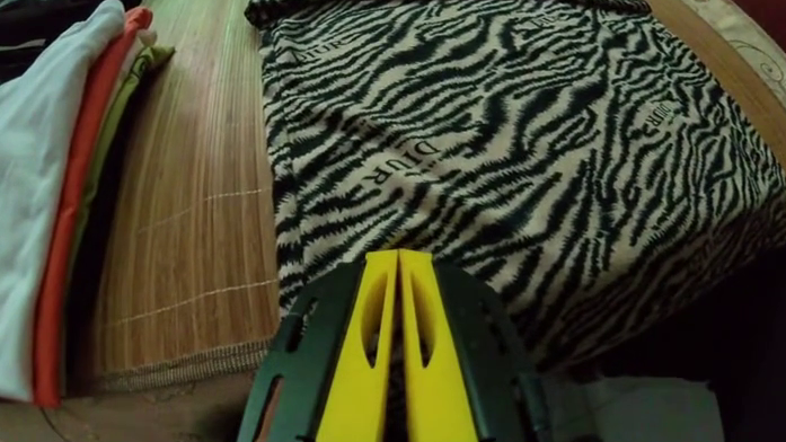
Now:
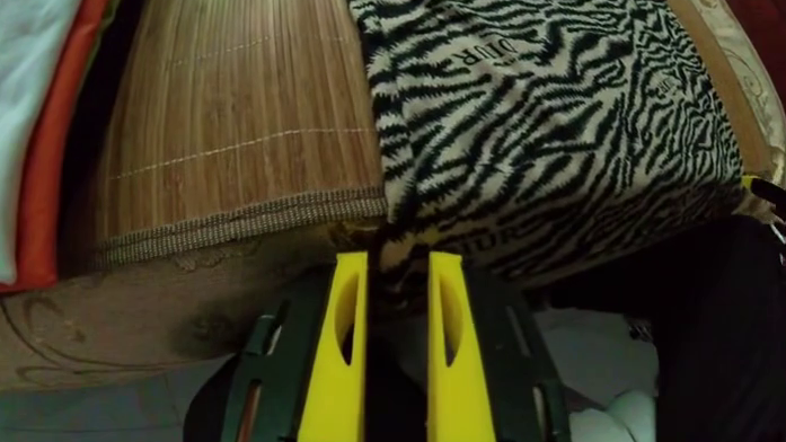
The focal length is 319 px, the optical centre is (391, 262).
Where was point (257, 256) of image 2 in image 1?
[196, 395]
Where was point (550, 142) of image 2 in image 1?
[474, 249]
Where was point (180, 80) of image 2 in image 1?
[143, 246]
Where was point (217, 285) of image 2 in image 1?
[176, 413]
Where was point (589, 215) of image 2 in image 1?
[551, 320]
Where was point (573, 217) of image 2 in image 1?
[525, 327]
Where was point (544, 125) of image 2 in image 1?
[467, 230]
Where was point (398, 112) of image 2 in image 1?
[297, 259]
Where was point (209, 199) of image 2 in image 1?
[158, 349]
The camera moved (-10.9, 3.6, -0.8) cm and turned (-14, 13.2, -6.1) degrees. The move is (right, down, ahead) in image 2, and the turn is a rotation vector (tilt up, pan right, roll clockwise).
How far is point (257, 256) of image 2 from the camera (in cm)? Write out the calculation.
Match in image 1: (196, 395)
Lens distortion: too large to triangulate
Depth ≈ 17.5 cm
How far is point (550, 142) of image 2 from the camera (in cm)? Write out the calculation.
Match in image 1: (474, 249)
Lens distortion: too large to triangulate
Depth ≈ 21.4 cm
